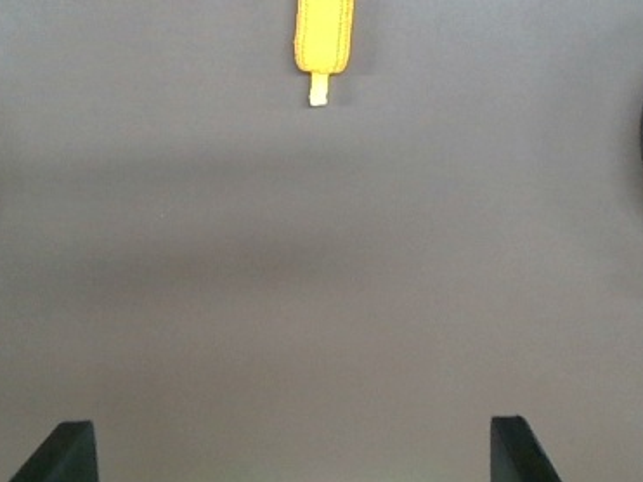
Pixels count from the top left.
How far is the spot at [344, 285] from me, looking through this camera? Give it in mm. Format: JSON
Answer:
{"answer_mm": 678}
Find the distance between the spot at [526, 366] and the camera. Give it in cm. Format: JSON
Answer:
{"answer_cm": 69}
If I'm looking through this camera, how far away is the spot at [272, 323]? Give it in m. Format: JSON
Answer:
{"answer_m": 0.70}
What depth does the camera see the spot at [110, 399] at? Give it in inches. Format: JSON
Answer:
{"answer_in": 29}
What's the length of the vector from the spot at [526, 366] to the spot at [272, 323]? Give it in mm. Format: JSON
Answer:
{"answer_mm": 261}
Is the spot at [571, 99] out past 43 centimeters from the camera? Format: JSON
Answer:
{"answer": true}
